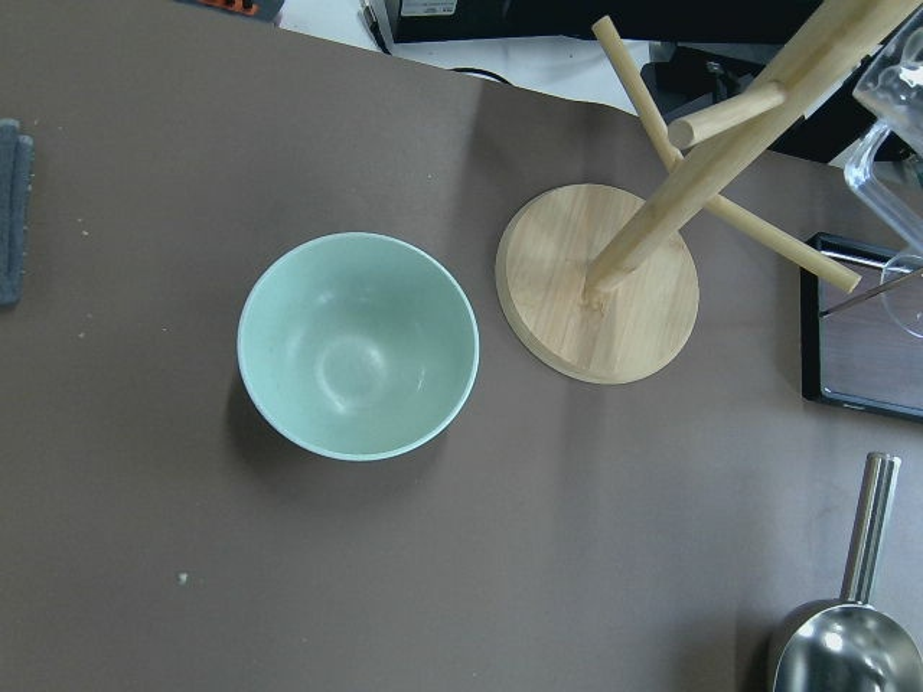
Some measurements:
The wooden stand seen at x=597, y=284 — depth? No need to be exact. 18 in
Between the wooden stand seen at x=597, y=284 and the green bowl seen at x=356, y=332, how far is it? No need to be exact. 7 in
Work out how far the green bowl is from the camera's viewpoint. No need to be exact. 16 in
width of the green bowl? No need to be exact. 5 in
